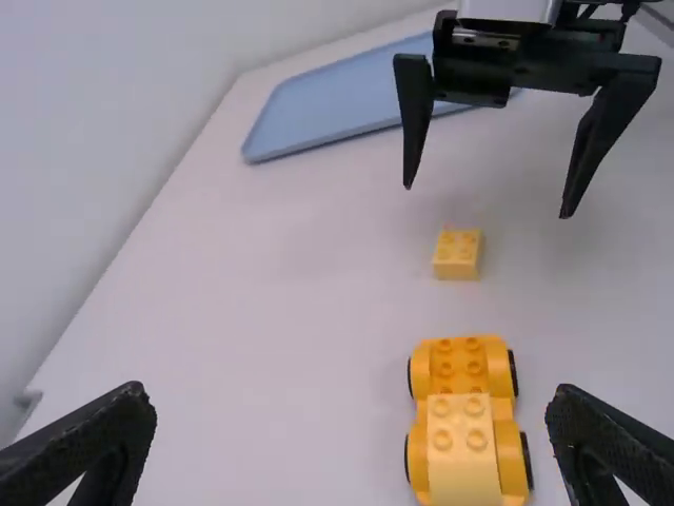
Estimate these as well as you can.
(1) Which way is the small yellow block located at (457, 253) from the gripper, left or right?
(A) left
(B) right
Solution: B
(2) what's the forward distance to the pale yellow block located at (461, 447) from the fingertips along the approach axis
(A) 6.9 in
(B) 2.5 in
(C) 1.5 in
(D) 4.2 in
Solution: B
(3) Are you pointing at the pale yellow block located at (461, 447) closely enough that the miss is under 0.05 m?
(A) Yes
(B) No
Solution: B
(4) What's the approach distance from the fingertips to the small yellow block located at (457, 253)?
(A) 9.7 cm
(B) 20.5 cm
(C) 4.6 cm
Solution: B
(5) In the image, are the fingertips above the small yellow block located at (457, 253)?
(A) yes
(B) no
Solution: B
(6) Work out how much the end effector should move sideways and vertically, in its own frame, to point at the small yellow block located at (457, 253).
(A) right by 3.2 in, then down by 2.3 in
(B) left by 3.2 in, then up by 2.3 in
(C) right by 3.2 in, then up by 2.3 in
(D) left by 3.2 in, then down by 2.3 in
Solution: A
